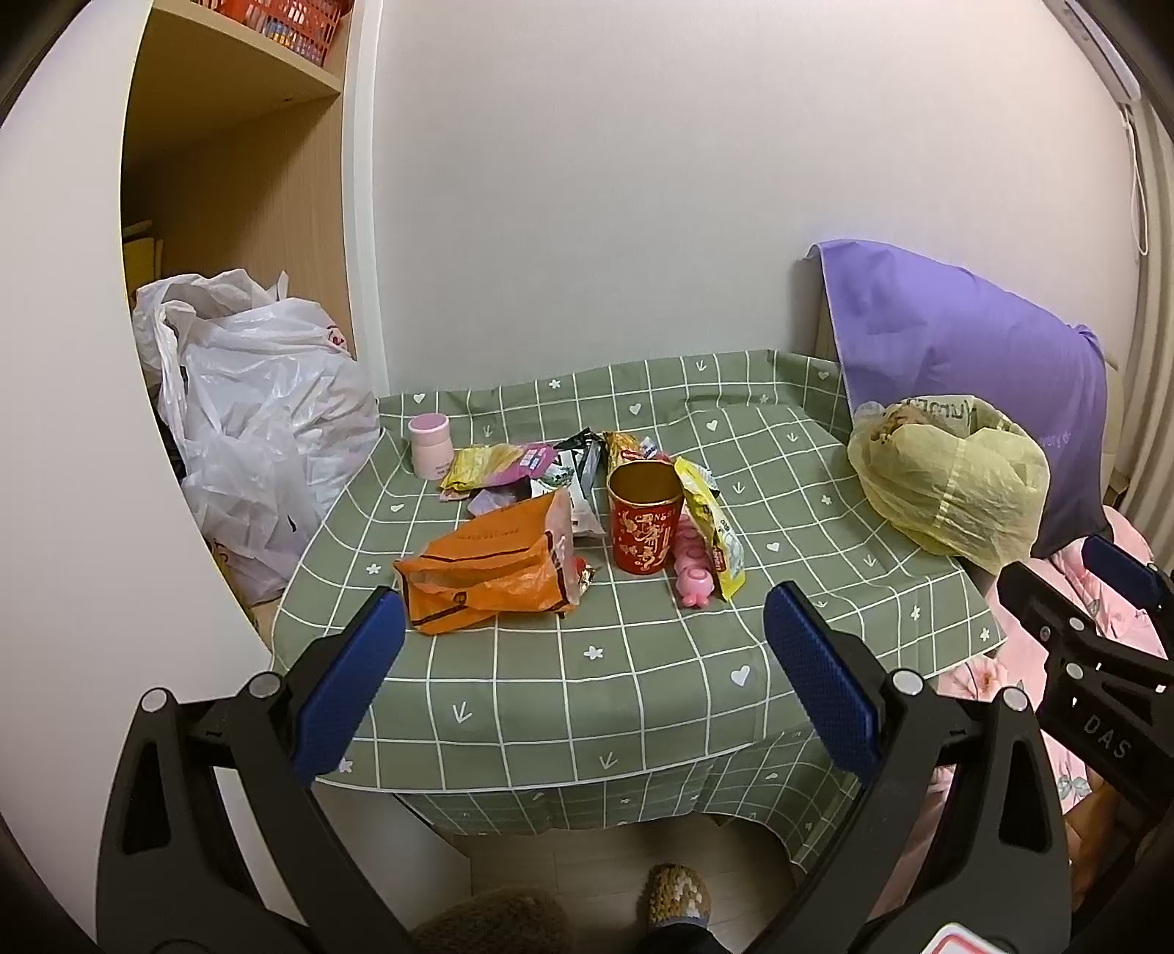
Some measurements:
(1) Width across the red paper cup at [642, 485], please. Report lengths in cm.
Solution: approx. 5.4 centimetres
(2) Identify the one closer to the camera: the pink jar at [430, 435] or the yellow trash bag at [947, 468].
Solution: the yellow trash bag
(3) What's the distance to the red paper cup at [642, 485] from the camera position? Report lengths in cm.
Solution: approx. 37.5 centimetres
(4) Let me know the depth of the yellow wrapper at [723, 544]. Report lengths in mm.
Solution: approx. 336 millimetres
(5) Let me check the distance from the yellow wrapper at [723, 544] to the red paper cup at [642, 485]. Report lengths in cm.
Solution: approx. 8.5 centimetres
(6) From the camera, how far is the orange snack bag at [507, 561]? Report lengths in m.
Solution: approx. 0.291 metres
